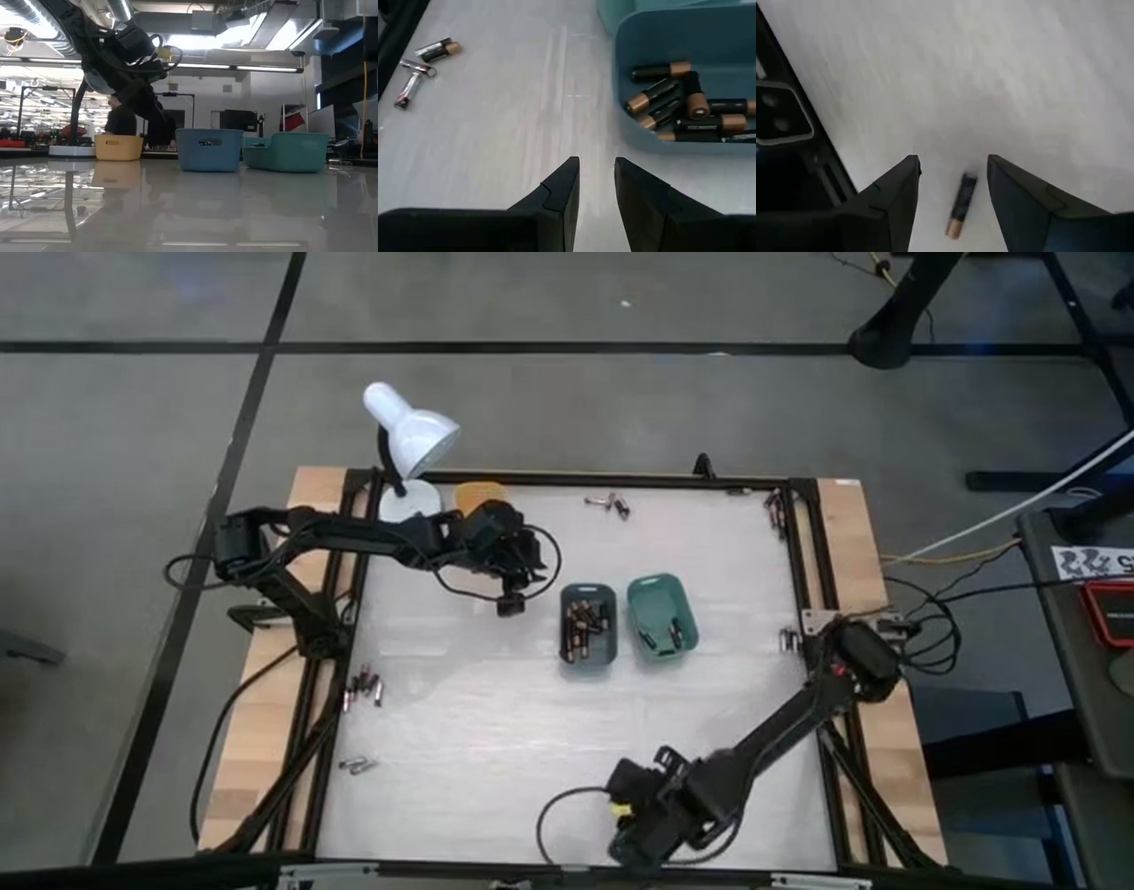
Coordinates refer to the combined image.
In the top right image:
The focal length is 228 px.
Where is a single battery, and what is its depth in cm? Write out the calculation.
Position in the image: (961, 204)
Opposite edges: (951, 238), (970, 174)
Size in pixels = √((970 − 951)² + (238 − 174)²) = 67 px
Actual size ≈ 4.6 cm
Depth = focal length × actual size / size in pixels = 228 × 4.6 / 67 = 15.7 cm
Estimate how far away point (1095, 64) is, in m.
0.13
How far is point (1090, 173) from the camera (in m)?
0.14
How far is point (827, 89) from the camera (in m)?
0.17
